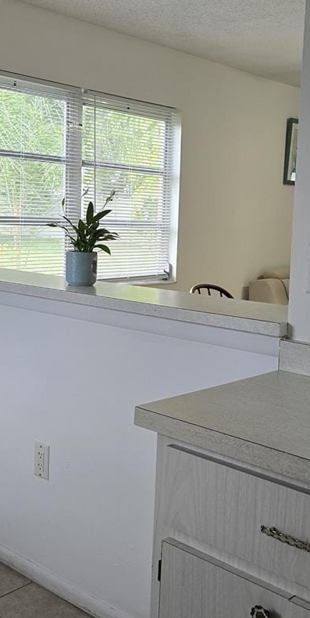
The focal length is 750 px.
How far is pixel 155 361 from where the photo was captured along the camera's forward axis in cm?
203

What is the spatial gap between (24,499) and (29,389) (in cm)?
38

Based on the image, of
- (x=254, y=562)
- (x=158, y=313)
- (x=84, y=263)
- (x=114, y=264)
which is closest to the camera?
(x=254, y=562)

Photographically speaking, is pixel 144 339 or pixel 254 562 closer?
pixel 254 562

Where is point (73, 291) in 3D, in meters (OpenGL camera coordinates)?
(-0.24, 0.05, -2.27)

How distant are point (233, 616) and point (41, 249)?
11.9ft

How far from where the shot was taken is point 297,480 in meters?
1.14

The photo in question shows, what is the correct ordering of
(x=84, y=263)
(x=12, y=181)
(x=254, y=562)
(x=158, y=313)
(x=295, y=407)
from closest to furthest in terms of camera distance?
(x=254, y=562) → (x=295, y=407) → (x=158, y=313) → (x=84, y=263) → (x=12, y=181)

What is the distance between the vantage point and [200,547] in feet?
4.23

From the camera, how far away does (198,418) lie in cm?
129

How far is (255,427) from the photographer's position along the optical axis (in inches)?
49.5

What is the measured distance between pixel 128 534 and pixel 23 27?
10.4 ft

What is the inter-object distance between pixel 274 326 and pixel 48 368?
2.94 ft

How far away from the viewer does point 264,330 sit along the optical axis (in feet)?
5.81

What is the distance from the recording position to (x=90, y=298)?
7.18 feet

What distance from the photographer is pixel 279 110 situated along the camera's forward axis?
635 centimetres

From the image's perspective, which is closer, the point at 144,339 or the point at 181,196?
the point at 144,339

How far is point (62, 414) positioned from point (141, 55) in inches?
135

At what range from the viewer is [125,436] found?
84.1 inches

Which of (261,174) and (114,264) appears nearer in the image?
(114,264)

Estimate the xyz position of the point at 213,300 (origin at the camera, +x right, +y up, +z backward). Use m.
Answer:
(0.17, 0.03, -2.20)

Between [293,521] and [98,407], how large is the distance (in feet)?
3.76

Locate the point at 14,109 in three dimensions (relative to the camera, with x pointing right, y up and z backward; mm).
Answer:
(-805, 1137, -4348)
